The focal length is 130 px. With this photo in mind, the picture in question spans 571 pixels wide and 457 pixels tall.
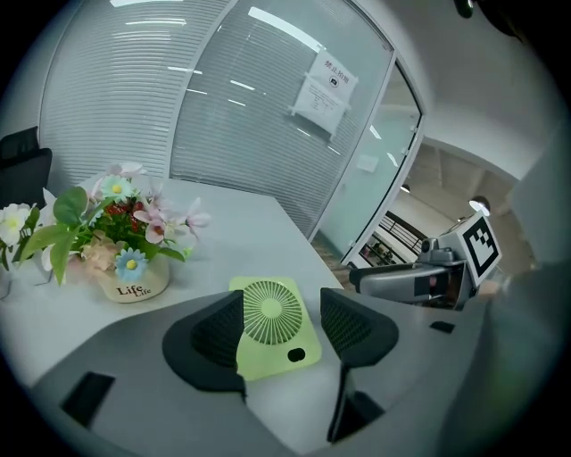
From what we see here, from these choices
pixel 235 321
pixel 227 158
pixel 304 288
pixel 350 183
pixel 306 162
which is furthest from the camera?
pixel 350 183

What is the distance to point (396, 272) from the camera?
0.108 meters

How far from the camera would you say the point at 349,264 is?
201.0 cm

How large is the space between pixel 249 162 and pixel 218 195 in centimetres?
26.6

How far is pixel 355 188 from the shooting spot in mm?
1783

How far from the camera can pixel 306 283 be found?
32.1 cm

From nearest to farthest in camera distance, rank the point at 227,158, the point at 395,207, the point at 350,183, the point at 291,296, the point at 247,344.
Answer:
the point at 247,344, the point at 291,296, the point at 227,158, the point at 350,183, the point at 395,207

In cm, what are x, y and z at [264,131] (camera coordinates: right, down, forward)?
(-10.4, -49.5, 61.5)

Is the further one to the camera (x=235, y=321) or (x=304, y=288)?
(x=304, y=288)

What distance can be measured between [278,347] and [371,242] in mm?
2323

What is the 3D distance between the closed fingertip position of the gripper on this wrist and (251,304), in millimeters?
120

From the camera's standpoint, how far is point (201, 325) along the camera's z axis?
4.7cm

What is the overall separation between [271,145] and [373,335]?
2.634 ft

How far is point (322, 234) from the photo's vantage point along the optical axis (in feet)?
7.513

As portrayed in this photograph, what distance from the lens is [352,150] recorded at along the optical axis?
0.875 meters

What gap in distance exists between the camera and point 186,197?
0.442 meters

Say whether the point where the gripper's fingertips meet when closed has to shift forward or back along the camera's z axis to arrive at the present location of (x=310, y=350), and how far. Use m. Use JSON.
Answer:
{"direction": "forward", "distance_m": 0.046}

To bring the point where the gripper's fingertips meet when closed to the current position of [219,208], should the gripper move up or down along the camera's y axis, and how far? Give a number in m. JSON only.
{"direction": "up", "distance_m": 0.120}

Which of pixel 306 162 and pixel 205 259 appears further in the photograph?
pixel 306 162

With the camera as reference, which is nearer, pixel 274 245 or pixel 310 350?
pixel 310 350

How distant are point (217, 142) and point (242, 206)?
0.363m

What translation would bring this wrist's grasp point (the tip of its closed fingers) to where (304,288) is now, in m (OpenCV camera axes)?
(0.040, 0.097, 0.194)

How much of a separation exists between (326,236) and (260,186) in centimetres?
173.3

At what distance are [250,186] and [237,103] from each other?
44.2 cm

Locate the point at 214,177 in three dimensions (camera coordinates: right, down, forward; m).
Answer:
(-0.372, -0.261, 0.646)

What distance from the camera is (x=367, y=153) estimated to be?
1.563 metres

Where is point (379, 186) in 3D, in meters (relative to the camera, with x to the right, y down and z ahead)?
(1.239, -0.524, 1.506)
